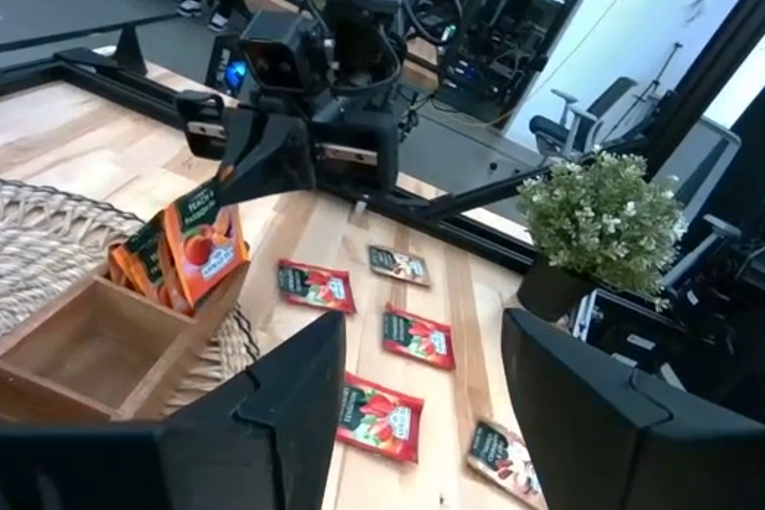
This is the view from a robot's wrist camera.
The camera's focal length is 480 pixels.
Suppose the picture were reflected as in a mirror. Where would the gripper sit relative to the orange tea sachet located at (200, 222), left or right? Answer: left
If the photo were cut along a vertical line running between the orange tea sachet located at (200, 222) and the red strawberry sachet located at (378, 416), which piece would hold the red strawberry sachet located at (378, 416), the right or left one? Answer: right
